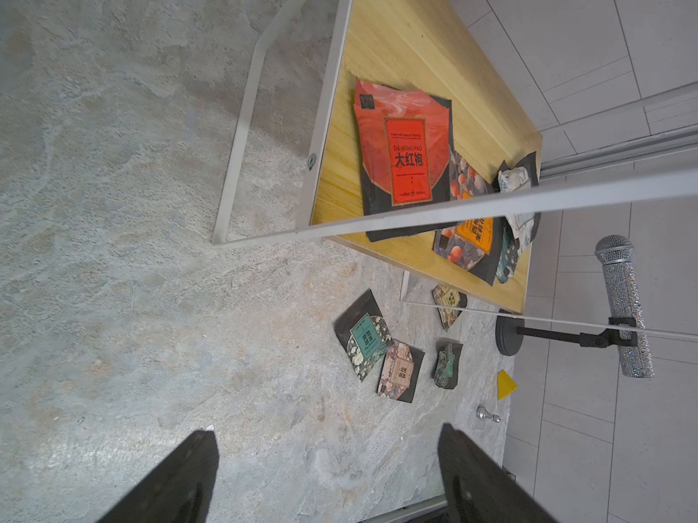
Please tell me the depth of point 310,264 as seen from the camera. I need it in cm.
34.1 centimetres
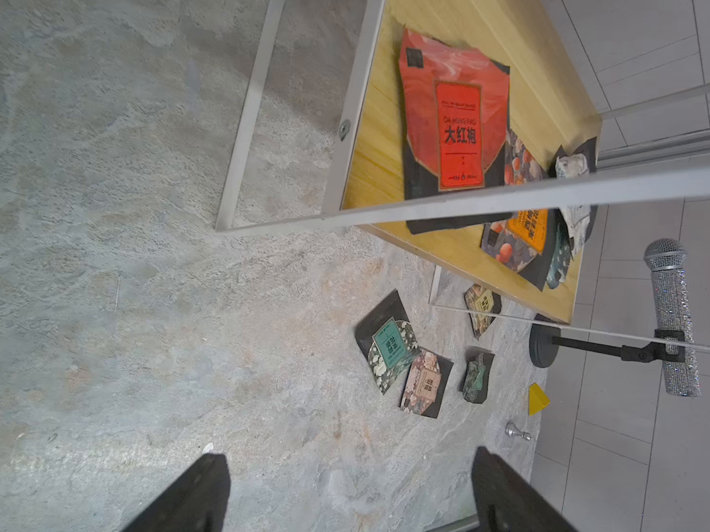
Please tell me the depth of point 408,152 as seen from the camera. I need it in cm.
15.7 centimetres
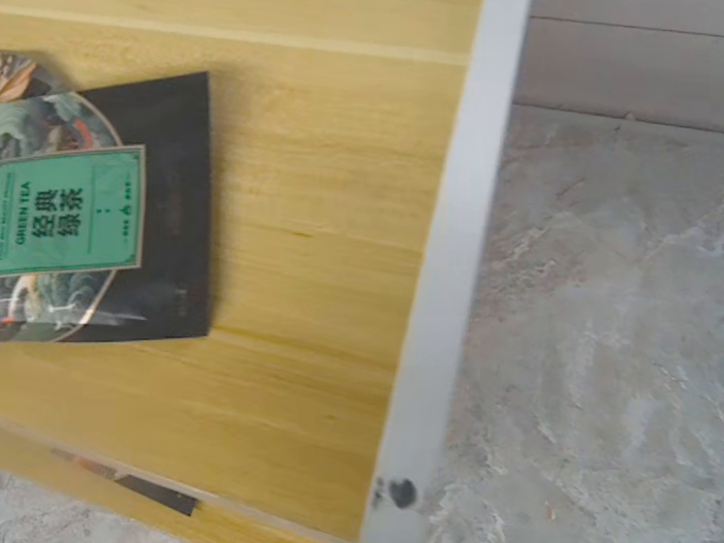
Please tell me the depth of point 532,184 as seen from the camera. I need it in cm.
60.7 centimetres
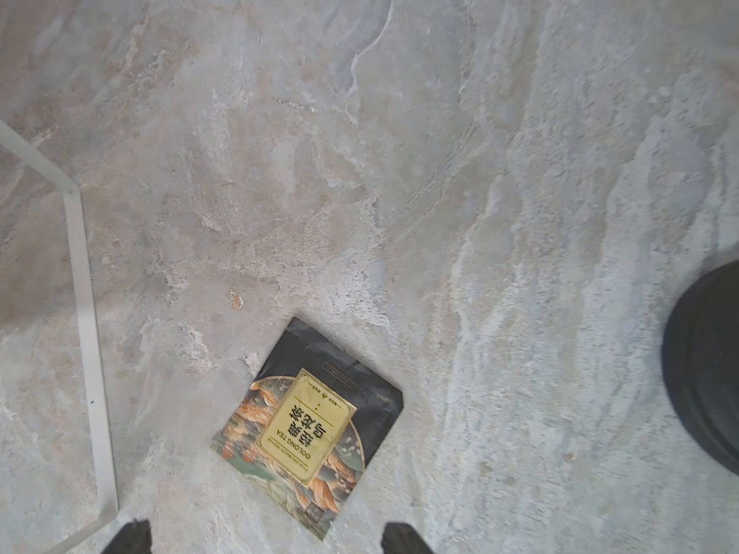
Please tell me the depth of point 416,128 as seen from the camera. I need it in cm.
28.4 centimetres
